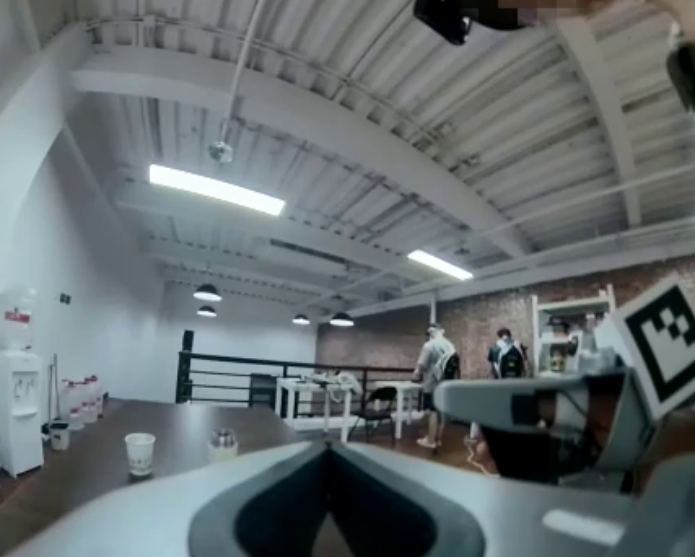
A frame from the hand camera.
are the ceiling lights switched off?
no, the long ceiling lights are on.
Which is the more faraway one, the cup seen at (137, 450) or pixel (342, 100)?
pixel (342, 100)
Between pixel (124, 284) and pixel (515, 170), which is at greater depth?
pixel (124, 284)
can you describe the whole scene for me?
it's a wide, distorted view of a large indoor room with a white beamed ceiling, bright lights and a brick wall at the back. a dark table with a paper cup sits in front, and a couple of people stand near white tables further back. parts of a gripper fill the bottom of the view, and a black and white square marker shows on the right.
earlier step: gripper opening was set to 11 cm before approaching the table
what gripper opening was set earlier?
11 cm
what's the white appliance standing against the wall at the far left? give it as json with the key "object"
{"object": "water dispenser"}
